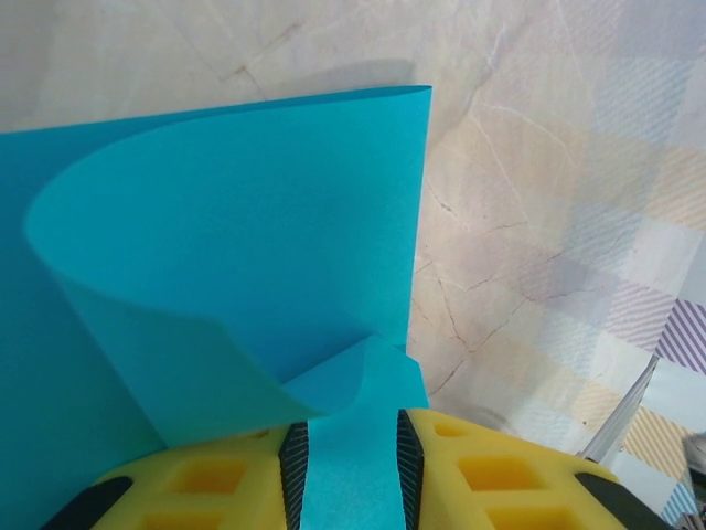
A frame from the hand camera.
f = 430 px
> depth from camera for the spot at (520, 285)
That's 15.2 cm.
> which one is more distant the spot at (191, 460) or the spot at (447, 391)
The spot at (447, 391).
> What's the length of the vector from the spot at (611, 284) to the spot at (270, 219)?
The distance is about 24.0 cm.
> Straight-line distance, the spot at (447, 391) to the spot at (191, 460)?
9.4 cm or so.
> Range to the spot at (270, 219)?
I'd estimate 6.8 cm.
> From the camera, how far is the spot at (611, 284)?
It's roughly 24.4 cm from the lens.
